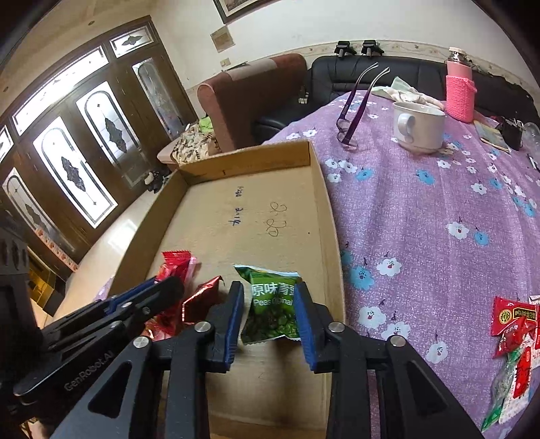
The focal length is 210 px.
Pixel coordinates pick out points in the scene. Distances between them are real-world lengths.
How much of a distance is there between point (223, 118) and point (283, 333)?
1270 mm

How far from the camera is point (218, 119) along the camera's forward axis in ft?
3.707

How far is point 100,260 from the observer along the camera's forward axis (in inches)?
73.91

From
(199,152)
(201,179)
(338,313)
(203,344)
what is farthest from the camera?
(199,152)

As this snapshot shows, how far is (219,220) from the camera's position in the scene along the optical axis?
0.236m

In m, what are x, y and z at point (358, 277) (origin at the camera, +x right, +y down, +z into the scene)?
(0.074, 0.035, 0.152)

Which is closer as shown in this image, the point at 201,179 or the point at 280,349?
the point at 280,349

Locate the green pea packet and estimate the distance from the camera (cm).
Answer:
[273,311], 12.3 cm

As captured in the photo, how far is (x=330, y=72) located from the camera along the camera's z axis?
1.108m

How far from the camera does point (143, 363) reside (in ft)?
0.173

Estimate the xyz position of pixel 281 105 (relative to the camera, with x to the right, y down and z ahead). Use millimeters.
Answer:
(108, -930, 1301)

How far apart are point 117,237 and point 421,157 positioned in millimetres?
2733

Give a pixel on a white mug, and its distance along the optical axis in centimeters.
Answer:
[418, 128], 19.3 centimeters

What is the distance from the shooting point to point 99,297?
22.0cm

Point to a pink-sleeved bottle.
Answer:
(459, 91)

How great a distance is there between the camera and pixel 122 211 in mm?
2417

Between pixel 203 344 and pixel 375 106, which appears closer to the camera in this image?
pixel 203 344

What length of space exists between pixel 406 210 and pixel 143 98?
3262 mm

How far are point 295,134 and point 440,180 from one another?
0.253 meters

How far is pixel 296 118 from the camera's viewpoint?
1.169m
